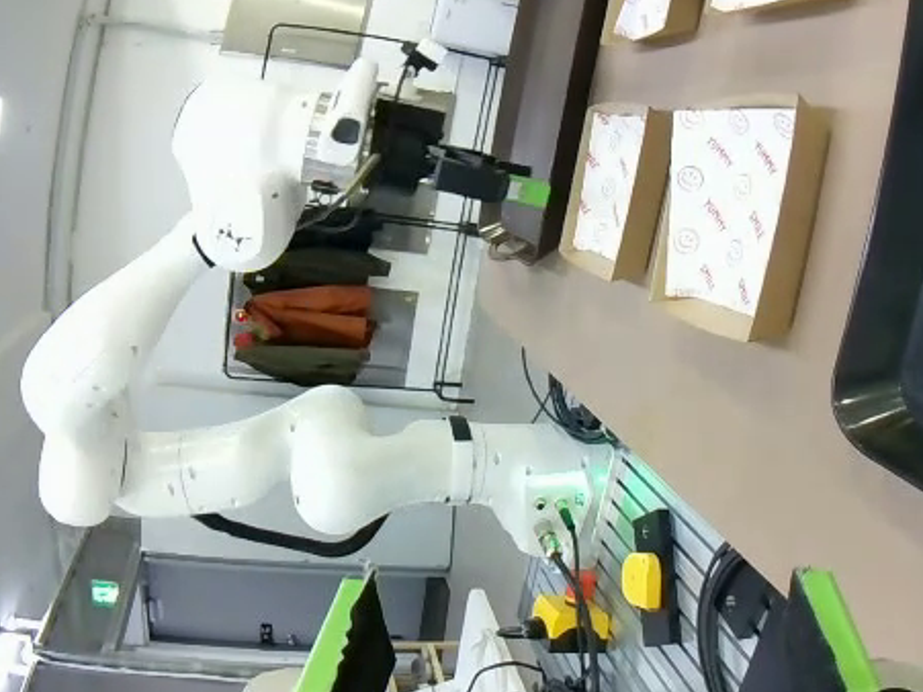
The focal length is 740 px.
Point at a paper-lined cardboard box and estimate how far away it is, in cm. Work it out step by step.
Pixel: (619, 183)
Opposite edges: (600, 276), (635, 105)
Apparent span = sqrt((635 - 600)^2 + (276 - 105)^2) = 175 px
Actual span ≈ 14.9 cm
Depth = focal length * actual span / apparent span = 740 * 14.9 / 175 = 63.0 cm
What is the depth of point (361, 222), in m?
4.007
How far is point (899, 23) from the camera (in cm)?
34.0
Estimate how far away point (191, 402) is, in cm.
394.4
